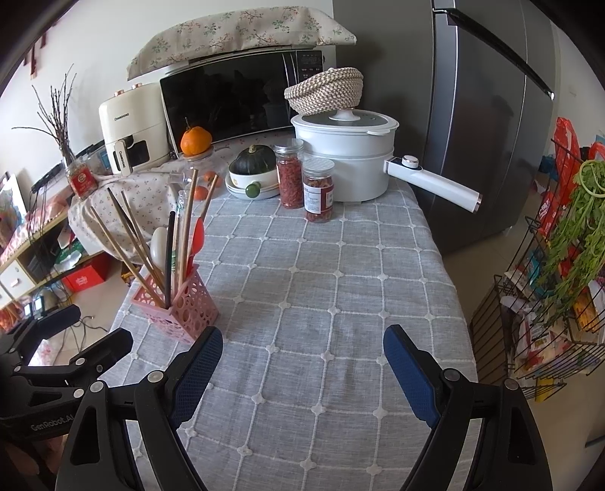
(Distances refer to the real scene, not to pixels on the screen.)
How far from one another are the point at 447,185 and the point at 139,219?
84.3cm

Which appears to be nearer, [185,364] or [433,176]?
[185,364]

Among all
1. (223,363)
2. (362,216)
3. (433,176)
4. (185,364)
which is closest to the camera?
(185,364)

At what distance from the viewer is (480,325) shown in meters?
0.493

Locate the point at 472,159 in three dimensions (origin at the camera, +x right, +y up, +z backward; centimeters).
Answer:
(45.8, 29.0, -46.3)

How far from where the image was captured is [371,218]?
1.498ft

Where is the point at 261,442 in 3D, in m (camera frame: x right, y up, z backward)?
(-0.048, -0.200, -0.204)

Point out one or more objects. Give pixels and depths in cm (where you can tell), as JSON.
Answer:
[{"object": "green squash", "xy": [252, 170], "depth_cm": 49.4}, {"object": "microwave", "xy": [242, 102], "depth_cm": 50.5}, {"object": "basket", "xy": [182, 306], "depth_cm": 24.5}, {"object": "air fryer", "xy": [131, 128], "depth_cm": 45.5}, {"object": "white pot", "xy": [346, 159], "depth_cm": 40.6}, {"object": "wire rack", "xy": [546, 292]}]

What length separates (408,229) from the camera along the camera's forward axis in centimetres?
43.0

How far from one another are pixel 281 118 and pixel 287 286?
0.510 meters

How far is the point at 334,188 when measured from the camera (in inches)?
18.04

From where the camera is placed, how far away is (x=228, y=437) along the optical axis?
20.7 cm

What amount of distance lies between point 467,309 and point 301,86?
0.776 metres

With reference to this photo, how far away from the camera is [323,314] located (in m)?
0.323

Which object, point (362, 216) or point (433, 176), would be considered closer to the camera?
point (433, 176)

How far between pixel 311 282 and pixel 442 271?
0.230m

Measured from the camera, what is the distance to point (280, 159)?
1.378 ft

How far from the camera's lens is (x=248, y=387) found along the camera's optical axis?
254 mm
